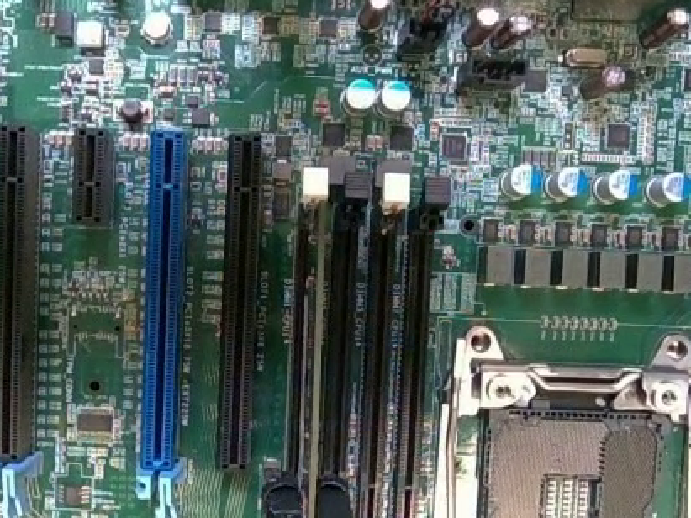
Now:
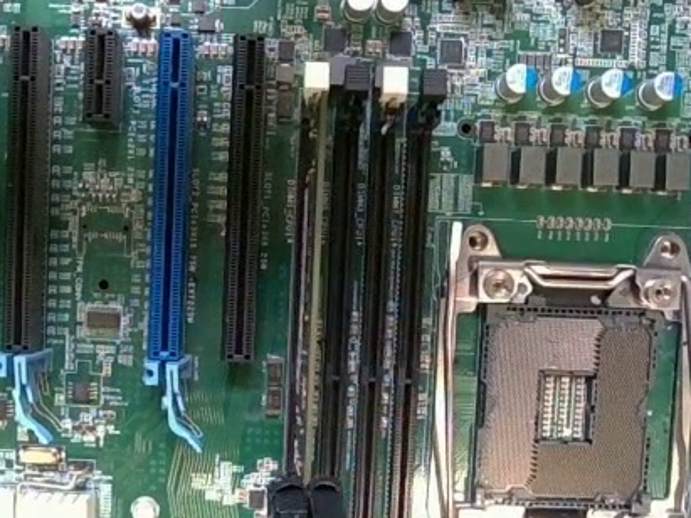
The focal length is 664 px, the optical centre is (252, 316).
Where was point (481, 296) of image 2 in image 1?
[484, 400]
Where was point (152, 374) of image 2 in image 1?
[144, 485]
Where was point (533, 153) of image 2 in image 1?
[538, 254]
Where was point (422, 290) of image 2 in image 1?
[423, 392]
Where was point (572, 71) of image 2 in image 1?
[578, 171]
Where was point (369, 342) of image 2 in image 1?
[368, 446]
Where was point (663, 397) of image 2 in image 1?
[668, 501]
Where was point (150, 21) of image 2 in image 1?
[142, 115]
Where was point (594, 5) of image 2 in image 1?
[601, 100]
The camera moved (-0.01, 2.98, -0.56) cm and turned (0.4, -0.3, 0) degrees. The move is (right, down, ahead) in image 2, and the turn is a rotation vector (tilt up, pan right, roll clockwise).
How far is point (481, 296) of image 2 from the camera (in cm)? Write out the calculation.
Match in image 1: (484, 400)
Lens distortion: small
Corrected for the turn = (484, 400) rotated by (-0.4, 0.3, 0) degrees = (488, 405)
Disparity in y = 405 - 296 = 109 px
Pixels from centre = 405 - 316 = 89 px
Depth = (focal length * move down - pixels from centre * move ahead) / disparity = (664 * 2.98 - 89 * (-0.56)) / 109 = (1978.72 - (-49.84)) / 109 = 2028.56 / 109 = 18.6 cm
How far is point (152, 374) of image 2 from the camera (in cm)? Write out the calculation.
Match in image 1: (144, 485)
Lens distortion: small
Corrected for the turn = (144, 485) rotated by (-0.4, 0.3, 0) degrees = (147, 490)
Disparity in y = 490 - 374 = 116 px
Pixels from centre = 490 - 316 = 174 px
Depth = (focal length * move down - pixels from centre * move ahead) / disparity = (664 * 2.98 - 174 * (-0.56)) / 116 = (1978.72 - (-97.44)) / 116 = 2076.16 / 116 = 17.9 cm
